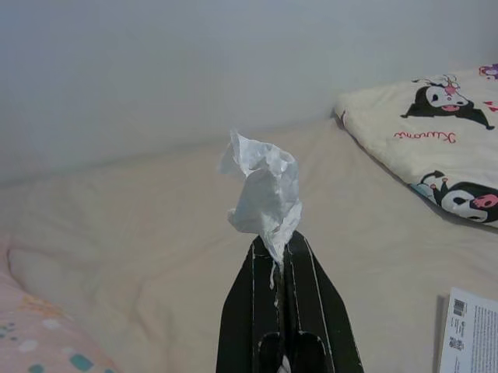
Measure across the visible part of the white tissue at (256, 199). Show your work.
Actual size ≈ 2.7 cm
Edges: (246, 232), (275, 146)
Size in pixels = √((275 - 246)² + (232 - 146)²) = 91 px
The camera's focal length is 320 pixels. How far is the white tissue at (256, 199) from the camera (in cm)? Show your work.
Depth = focal length × actual size / size in pixels = 320 × 2.7 / 91 = 9.5 cm
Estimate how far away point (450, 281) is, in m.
0.52
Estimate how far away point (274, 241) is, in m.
0.09
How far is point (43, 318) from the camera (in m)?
0.42
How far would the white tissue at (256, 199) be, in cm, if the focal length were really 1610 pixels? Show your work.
Depth = focal length × actual size / size in pixels = 1610 × 2.7 / 91 = 47.8 cm
